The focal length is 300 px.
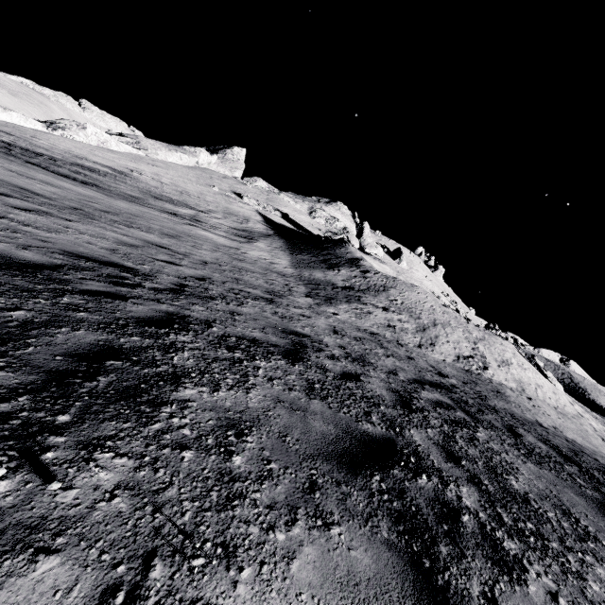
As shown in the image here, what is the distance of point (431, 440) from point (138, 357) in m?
3.76

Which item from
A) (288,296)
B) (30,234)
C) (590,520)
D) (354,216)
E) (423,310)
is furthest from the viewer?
(354,216)

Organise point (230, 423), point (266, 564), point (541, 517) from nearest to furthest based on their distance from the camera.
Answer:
point (266, 564) < point (230, 423) < point (541, 517)

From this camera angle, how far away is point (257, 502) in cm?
185

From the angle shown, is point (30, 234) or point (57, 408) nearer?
point (57, 408)

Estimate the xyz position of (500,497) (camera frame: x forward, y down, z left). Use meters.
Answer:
(3.27, 2.11, -2.14)

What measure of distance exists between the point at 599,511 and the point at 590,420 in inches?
711

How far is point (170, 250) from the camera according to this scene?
10000 millimetres

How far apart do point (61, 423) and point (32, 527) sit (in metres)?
0.70

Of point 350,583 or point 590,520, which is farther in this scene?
point 590,520

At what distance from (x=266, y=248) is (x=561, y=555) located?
1979cm

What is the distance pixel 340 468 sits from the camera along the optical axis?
2.57 metres

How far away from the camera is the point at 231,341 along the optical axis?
4.53m

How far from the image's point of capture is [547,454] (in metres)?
5.94

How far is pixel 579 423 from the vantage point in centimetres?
1394

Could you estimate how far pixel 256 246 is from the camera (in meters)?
20.4

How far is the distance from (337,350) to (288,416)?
4.30 metres

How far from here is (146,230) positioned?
11.1 m

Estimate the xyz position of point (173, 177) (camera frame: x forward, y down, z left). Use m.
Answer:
(30.59, -12.67, 13.05)

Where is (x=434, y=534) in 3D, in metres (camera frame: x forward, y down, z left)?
(2.24, 1.72, -0.98)

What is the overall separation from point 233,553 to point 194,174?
40606mm

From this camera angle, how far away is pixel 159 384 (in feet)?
8.66

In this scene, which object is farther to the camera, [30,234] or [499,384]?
[499,384]
